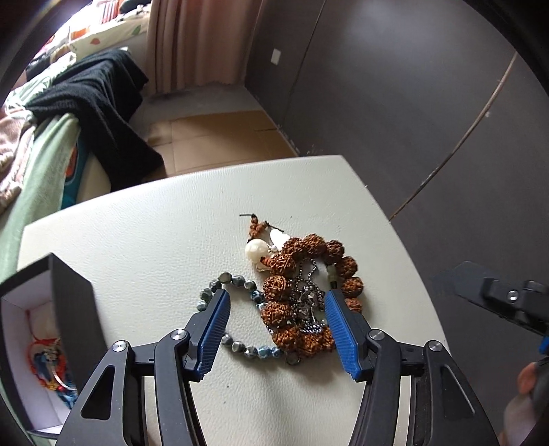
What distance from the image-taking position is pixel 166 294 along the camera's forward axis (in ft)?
0.456

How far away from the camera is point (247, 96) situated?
1.195 m

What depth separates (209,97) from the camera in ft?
3.605

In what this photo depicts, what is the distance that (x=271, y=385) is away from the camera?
12.4 centimetres

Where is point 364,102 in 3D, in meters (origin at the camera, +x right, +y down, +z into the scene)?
(0.279, -0.431, 0.524)

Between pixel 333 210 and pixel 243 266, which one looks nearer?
pixel 243 266

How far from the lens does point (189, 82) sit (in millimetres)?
1034

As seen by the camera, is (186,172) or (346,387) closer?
(346,387)

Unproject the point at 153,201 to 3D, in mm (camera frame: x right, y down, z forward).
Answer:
(-116, -35, 173)

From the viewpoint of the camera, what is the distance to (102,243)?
140 millimetres

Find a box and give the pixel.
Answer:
[45,326]

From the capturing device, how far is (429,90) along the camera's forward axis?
32.3 centimetres

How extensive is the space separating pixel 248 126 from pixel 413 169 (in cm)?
85.3

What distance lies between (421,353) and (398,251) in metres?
0.165

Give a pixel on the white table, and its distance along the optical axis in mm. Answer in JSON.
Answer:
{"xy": [154, 223], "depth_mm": 163}

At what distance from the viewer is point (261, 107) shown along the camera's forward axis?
3.735 feet

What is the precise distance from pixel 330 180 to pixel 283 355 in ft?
0.622

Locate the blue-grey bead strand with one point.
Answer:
(237, 319)

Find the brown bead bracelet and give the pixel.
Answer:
[309, 292]

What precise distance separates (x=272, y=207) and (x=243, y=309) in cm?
9.9

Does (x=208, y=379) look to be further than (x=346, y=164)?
No
